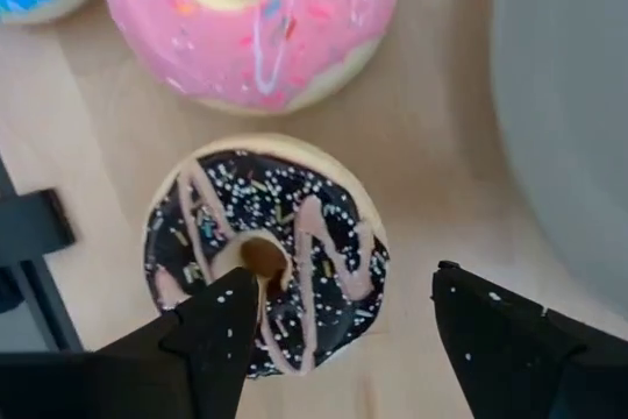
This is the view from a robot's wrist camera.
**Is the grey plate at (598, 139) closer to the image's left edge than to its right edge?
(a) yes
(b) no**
(b)

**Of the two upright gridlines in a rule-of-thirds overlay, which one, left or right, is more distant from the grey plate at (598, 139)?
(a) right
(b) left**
(b)

